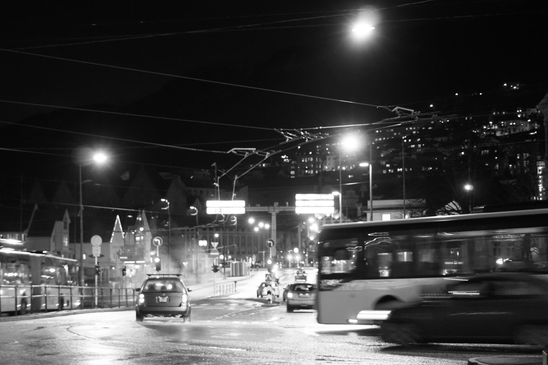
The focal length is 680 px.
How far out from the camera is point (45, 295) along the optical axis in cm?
2989

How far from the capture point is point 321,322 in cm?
1741

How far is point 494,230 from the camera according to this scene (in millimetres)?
15070

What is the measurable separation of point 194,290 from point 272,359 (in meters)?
56.2

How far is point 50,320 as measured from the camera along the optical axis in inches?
971

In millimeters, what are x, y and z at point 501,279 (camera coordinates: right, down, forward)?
(4643, 1978, 13914)

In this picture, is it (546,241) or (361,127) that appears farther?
(361,127)

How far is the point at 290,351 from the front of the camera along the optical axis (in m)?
13.4

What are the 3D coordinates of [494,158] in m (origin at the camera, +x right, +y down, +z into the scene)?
(22.13, -2.37, 68.44)

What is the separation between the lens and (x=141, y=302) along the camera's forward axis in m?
22.9

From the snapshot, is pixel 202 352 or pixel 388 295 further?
pixel 388 295

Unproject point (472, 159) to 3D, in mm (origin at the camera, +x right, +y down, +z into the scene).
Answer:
(17783, -2101, 61344)

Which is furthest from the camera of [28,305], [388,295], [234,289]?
[234,289]

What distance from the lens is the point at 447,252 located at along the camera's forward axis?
1559 cm

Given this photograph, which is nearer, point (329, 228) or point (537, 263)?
point (537, 263)

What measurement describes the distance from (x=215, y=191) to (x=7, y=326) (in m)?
37.7

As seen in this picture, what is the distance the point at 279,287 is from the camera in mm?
59625

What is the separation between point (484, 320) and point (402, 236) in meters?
3.19

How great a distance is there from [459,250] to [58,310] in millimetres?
22264

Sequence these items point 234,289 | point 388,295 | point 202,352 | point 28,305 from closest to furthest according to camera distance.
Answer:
point 202,352 → point 388,295 → point 28,305 → point 234,289

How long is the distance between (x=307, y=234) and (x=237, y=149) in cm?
3547

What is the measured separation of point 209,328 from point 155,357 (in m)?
7.07

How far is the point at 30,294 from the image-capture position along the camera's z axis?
93.6ft
